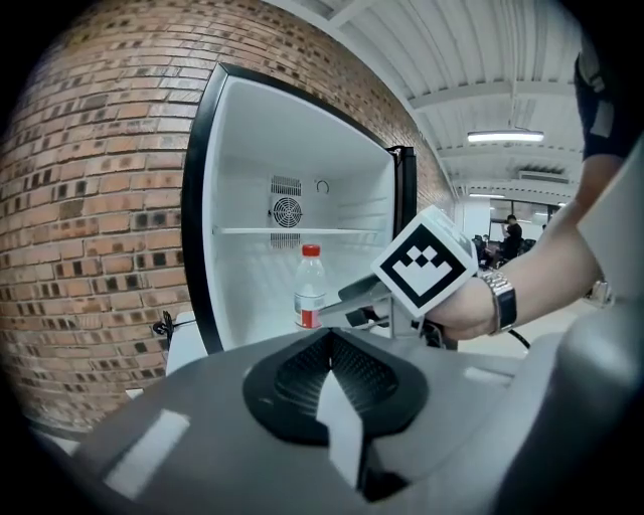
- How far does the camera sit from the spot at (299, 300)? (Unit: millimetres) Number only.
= 262
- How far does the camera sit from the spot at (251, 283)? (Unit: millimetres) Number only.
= 365
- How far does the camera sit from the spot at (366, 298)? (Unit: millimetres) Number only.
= 165
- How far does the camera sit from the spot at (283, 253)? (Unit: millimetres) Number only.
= 414
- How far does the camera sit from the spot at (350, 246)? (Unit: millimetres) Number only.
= 464
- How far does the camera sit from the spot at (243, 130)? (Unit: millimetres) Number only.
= 206
